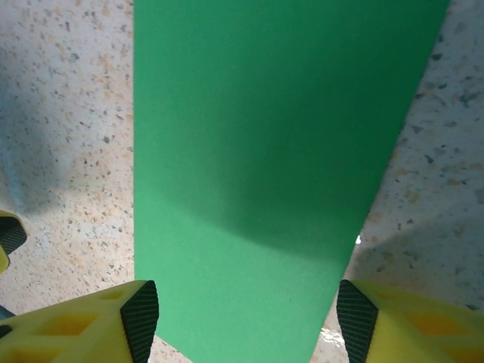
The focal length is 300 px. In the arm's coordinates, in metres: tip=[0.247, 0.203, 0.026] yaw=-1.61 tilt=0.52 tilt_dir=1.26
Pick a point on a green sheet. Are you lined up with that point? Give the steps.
Green sheet: pixel (273, 102)
Spot straight below the gripper: (272, 263)
Gap right in the image ~ 0.000 m
Gap up in the image ~ 0.057 m
Image right, in the arm's axes = (cos(yaw), sin(yaw)) = (cos(-1.61), sin(-1.61)) = (-0.039, -0.999)
Image up, in the arm's axes = (-sin(yaw), cos(yaw)) = (0.999, -0.039)
Move = gap right * image right + gap up * image up = 0.000 * (-0.039, -0.999) + 0.057 * (0.999, -0.039) = (0.057, -0.002) m
Target = tip + move = (0.247, 0.203) + (0.057, -0.002) = (0.304, 0.201) m
Distance to move = sqrt(0.057**2 + (-0.002)**2) = 0.057 m
Lined up (within 0.02 m)? 0.057 >= 0.02, so no
